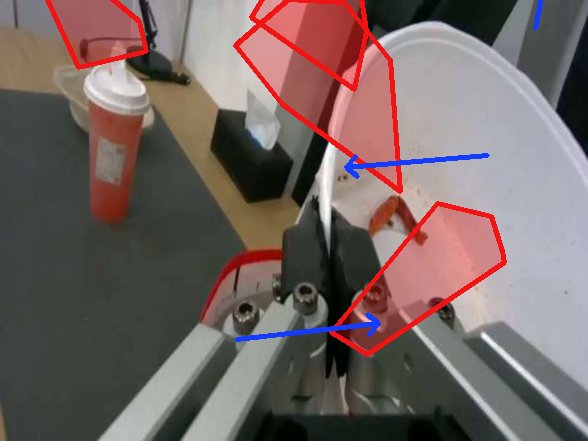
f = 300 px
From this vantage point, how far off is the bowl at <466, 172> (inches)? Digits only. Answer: 8.4
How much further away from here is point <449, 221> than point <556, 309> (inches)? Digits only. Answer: 1.6
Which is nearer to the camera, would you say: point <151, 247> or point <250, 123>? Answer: point <151, 247>
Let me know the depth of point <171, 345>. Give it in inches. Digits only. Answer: 17.7
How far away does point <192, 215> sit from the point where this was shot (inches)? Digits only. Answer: 25.5
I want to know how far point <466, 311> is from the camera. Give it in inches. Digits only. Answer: 8.4
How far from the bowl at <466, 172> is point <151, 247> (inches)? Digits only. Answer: 20.4
